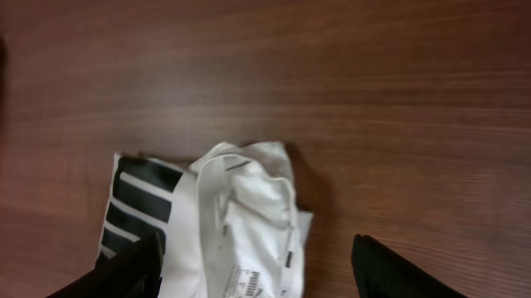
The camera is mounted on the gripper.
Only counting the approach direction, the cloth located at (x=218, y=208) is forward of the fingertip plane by 126 millimetres.
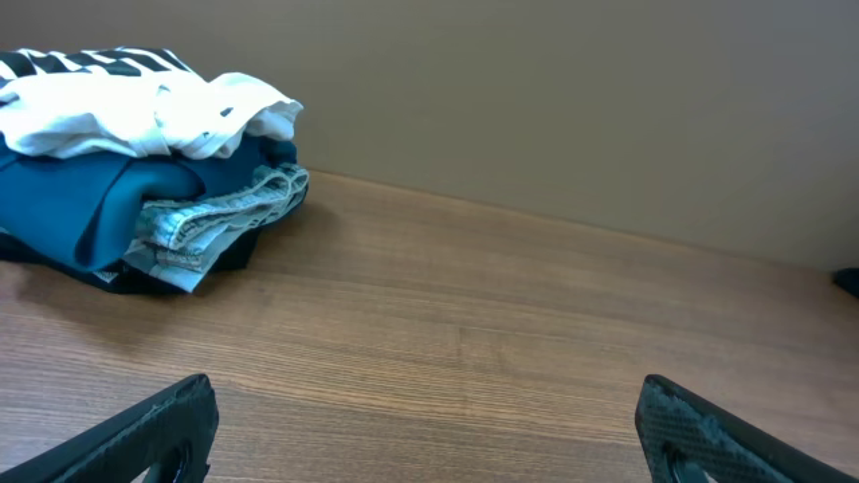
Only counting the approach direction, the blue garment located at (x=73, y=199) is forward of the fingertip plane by 174 millimetres.
